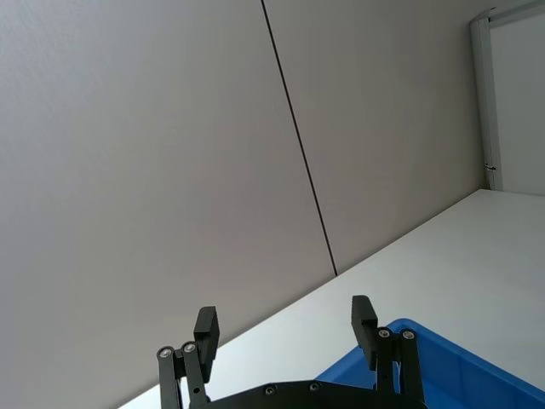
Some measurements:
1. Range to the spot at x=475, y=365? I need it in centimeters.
28.6 centimeters
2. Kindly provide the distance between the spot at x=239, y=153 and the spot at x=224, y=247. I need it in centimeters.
14.1 centimeters
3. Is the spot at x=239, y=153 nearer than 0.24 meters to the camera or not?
no
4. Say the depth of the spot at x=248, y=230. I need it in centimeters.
51.6 centimeters
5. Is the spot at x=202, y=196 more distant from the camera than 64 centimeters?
no
